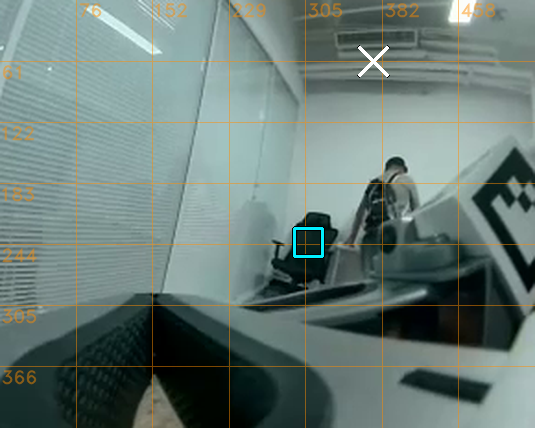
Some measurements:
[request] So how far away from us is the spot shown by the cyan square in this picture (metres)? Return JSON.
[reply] {"value_m": 4.08}
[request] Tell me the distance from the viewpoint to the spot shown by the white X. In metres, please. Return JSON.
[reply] {"value_m": 3.54}
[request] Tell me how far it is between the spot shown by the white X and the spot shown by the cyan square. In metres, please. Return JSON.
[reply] {"value_m": 2.53}
